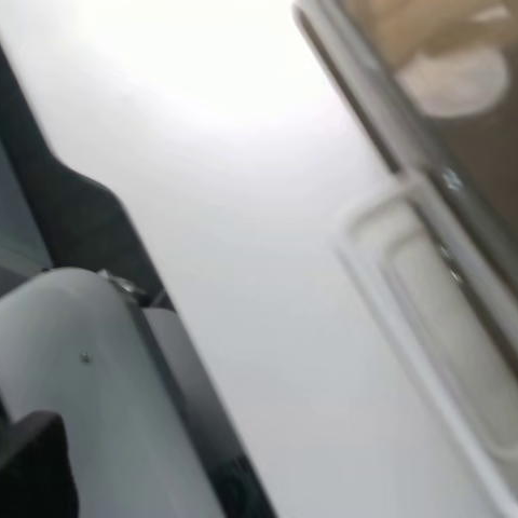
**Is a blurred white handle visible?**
Yes

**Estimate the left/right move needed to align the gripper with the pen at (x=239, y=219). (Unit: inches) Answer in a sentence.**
I can't tell, because I don't see any pen.

